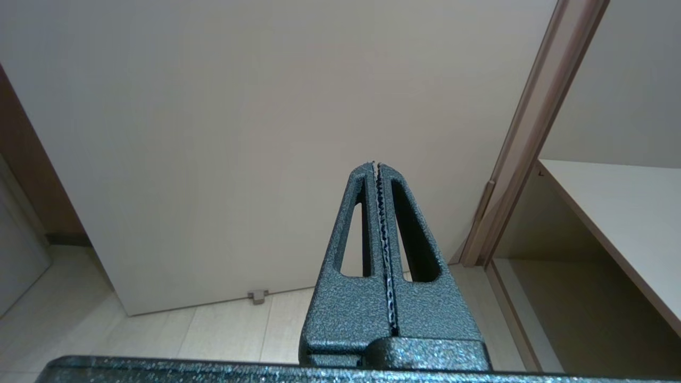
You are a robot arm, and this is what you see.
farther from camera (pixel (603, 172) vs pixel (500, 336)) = pixel (500, 336)
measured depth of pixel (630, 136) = 28.9 inches
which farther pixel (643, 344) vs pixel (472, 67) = pixel (643, 344)
